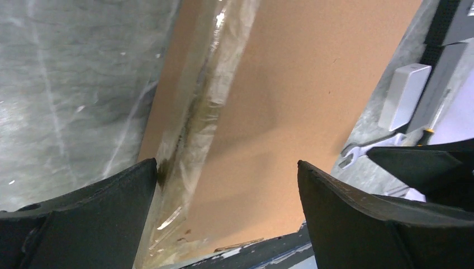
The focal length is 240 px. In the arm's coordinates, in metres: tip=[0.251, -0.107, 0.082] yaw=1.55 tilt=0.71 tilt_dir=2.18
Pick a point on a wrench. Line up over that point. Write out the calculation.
Wrench: at (354, 151)
Spot straight below the gripper: (216, 155)
Gap right in the picture ≈ 0.290 m
Gap up in the picture ≈ -0.124 m
Picture right, in the arm's axes = (cos(yaw), sin(yaw)) = (cos(1.55), sin(1.55)) = (0.021, 1.000)
Picture up, in the arm's axes = (-sin(yaw), cos(yaw)) = (-1.000, 0.021)
Move = gap right × picture right + gap up × picture up = 0.290 × (0.021, 1.000) + (-0.124) × (-1.000, 0.021) = (0.130, 0.287) m
New position = tip + move = (0.251, -0.107) + (0.130, 0.287) = (0.381, 0.180) m
Length of the move = √(0.130² + 0.287²) = 0.315 m
Lined up already (within 0.02 m)? 0.315 ≥ 0.02, so no
